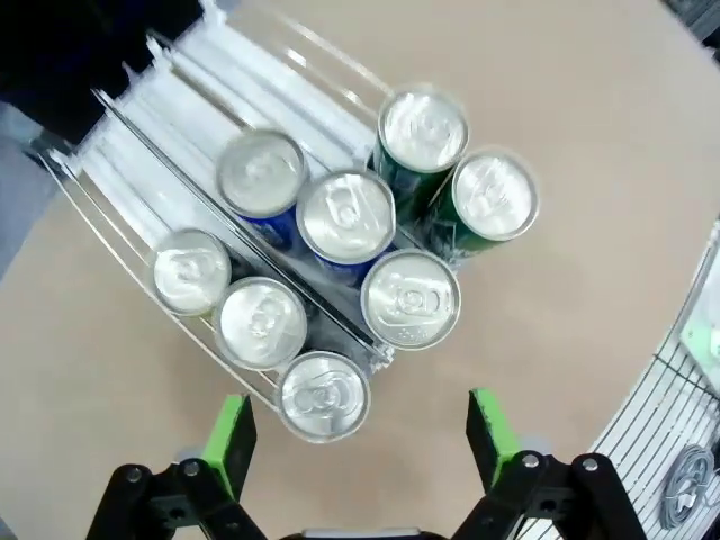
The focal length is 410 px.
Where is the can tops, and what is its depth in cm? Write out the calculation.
Pixel: (345, 215)
Edge pixels: (297, 226), (393, 210)
Size in the image = sqrt((393 - 297)**2 + (226 - 210)**2) = 97 px
Actual size ~ 5.1 cm
Distance = focal length * actual size / size in the image = 410 * 5.1 / 97 = 21.6 cm
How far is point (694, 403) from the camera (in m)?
0.479
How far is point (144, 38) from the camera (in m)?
0.317
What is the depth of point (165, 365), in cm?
33.7
